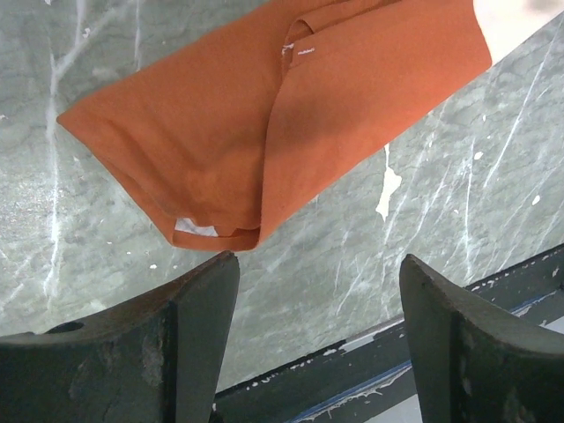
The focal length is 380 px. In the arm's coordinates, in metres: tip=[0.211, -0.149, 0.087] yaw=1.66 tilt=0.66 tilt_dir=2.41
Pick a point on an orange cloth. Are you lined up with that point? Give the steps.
Orange cloth: pixel (231, 129)
Going straight down, the gripper lands at: (264, 202)
Offset right in the picture ≈ -0.011 m
Offset up in the picture ≈ 0.037 m
Picture right, in the arm's axes = (cos(yaw), sin(yaw)) = (cos(1.66), sin(1.66)) = (-0.089, 0.996)
Picture up, in the arm's axes = (-sin(yaw), cos(yaw)) = (-0.996, -0.089)
Move = offset right × picture right + offset up × picture up = -0.011 × (-0.089, 0.996) + 0.037 × (-0.996, -0.089) = (-0.036, -0.014) m
Target = tip + move = (0.211, -0.149) + (-0.036, -0.014) = (0.175, -0.163) m
Distance to move = √((-0.036)² + (-0.014)²) = 0.039 m
Lined up (within 0.02 m)? 0.039 ≥ 0.02, so no
